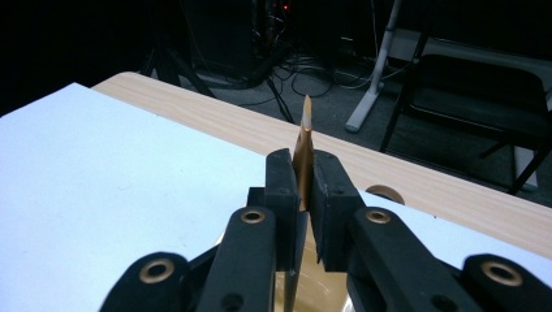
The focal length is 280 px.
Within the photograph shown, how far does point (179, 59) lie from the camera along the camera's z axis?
1430 millimetres

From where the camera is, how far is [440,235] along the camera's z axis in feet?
0.95

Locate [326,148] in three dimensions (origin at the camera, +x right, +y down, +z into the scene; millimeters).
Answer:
(74, -10, 415)

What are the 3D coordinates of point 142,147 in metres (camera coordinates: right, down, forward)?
(-0.181, -0.011, 0.384)

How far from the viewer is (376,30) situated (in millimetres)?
1551

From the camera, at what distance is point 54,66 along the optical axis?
3.512 ft

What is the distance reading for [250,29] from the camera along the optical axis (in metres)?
1.46

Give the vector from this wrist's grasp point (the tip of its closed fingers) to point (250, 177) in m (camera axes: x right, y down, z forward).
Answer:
(-0.039, 0.020, 0.233)

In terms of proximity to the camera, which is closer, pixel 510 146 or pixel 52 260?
pixel 52 260

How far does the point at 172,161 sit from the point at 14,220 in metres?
0.17

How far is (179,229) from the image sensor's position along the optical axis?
295mm

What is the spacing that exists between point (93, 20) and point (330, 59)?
1.32 metres

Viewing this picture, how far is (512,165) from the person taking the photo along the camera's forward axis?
126.5 centimetres

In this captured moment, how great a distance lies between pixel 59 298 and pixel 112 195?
11.2 centimetres

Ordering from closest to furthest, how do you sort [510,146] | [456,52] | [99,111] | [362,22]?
[99,111]
[456,52]
[510,146]
[362,22]

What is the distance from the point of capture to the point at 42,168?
1.159 ft

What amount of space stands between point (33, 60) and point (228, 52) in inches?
33.14

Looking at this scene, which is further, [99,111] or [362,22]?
[362,22]

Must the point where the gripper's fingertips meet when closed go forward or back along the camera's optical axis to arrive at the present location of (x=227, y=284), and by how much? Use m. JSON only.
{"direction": "back", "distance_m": 0.061}

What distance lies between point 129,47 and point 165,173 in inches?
51.01

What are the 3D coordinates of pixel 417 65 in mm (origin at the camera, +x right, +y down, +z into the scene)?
(446, -283, 885)

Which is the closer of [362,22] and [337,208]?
[337,208]

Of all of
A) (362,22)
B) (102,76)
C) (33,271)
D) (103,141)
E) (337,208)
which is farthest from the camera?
(362,22)

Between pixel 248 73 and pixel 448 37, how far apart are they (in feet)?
3.55

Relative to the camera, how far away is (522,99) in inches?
34.07

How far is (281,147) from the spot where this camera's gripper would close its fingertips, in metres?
0.31

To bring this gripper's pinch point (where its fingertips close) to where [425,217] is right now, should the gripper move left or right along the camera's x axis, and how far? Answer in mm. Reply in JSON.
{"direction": "right", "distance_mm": 152}
